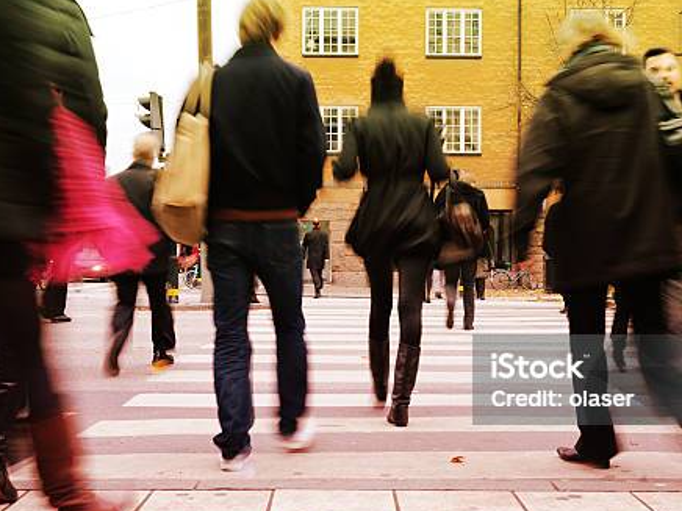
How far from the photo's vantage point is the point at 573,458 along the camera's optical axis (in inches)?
190

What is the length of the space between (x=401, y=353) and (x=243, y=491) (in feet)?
6.54

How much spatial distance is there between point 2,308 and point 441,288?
70.0 ft

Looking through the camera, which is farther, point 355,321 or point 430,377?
point 355,321

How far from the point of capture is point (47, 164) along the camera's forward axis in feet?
10.4

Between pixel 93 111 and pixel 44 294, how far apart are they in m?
2.33

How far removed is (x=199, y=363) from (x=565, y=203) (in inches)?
215

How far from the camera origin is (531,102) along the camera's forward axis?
3274cm

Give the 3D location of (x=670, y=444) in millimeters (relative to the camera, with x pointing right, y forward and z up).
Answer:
(1726, 5342, -992)

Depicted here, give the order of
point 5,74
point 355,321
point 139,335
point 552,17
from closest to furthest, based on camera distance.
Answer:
point 5,74 → point 139,335 → point 355,321 → point 552,17

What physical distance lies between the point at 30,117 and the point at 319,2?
103ft

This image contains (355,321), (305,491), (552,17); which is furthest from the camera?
(552,17)

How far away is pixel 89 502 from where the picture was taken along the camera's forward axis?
3.37m

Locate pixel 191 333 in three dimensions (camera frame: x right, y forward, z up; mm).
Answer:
(-1840, 12843, -966)

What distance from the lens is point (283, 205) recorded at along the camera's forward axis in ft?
16.1

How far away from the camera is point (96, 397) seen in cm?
717

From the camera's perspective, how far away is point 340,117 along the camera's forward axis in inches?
1338

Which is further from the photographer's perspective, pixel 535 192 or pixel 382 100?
pixel 382 100

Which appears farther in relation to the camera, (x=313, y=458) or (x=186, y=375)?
(x=186, y=375)

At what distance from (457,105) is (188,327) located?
21673 millimetres

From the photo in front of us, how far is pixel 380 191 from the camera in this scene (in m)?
6.11

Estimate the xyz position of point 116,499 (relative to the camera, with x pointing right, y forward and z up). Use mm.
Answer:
(-856, 3976, -932)

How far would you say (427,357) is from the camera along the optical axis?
9568mm
